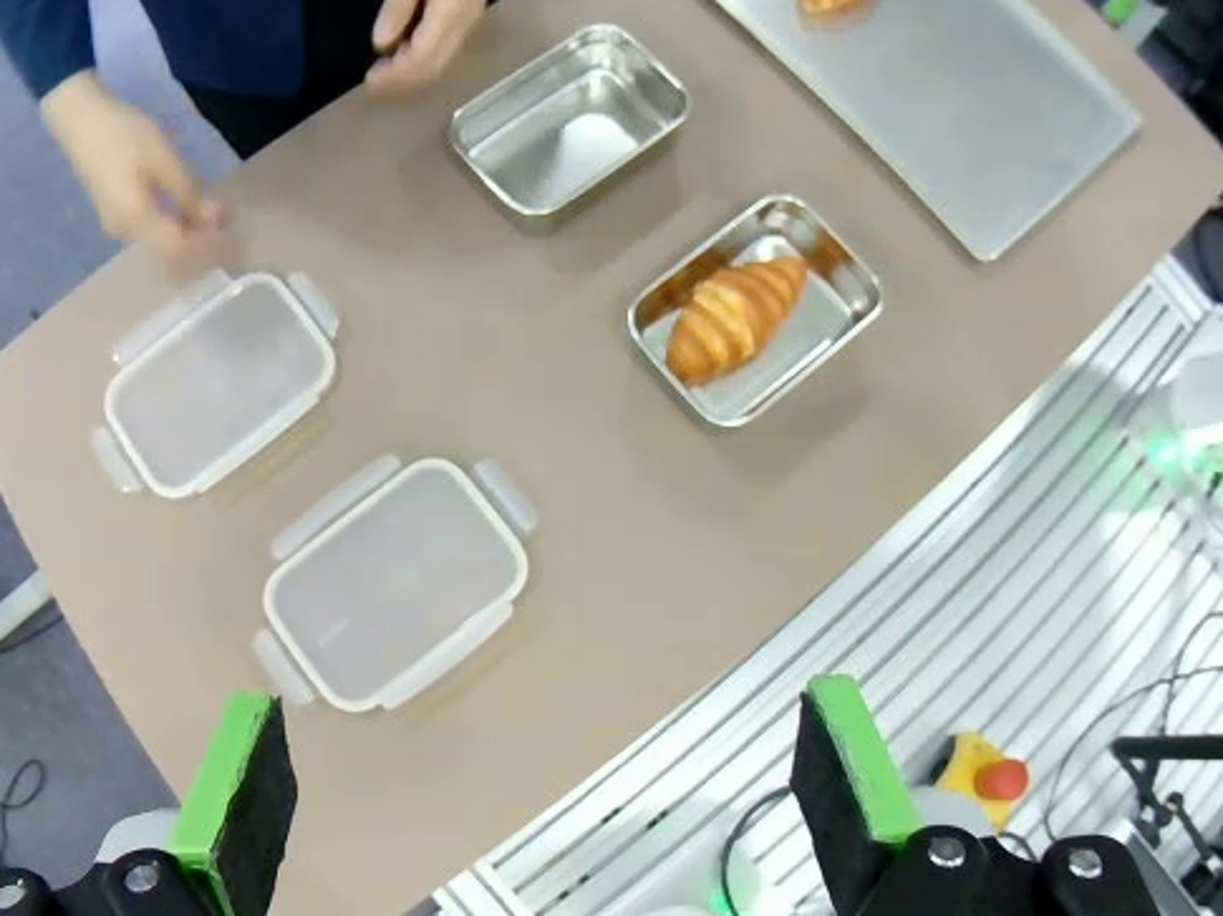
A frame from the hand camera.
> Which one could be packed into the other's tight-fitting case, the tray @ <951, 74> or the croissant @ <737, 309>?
The croissant.
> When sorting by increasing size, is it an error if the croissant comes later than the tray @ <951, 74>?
Yes.
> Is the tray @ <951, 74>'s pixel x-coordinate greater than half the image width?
Yes.
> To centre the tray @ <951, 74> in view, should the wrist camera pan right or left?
Right.
